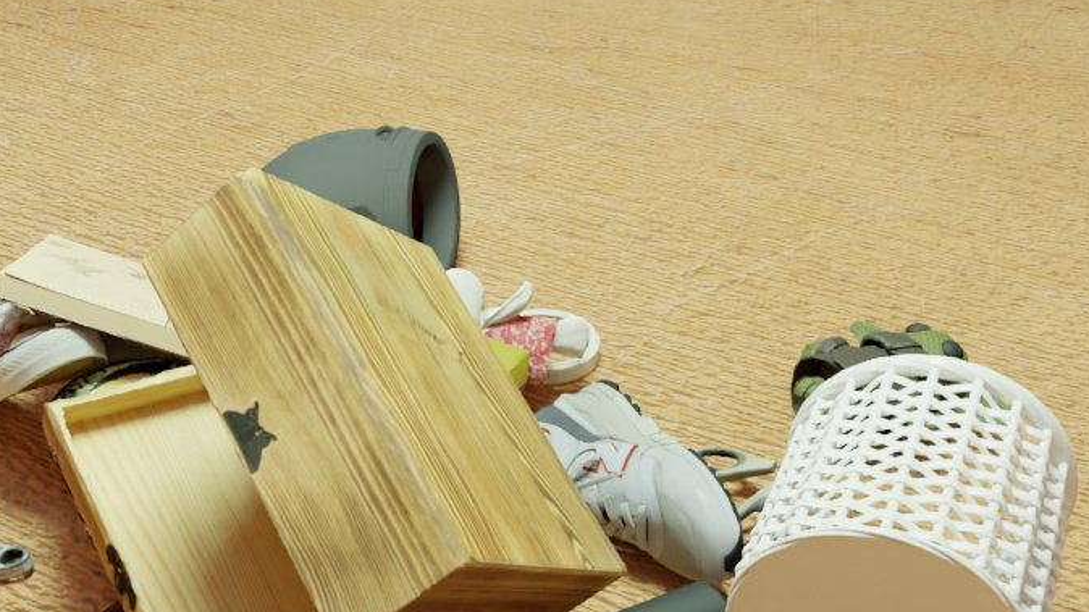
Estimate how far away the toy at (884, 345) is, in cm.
119.2
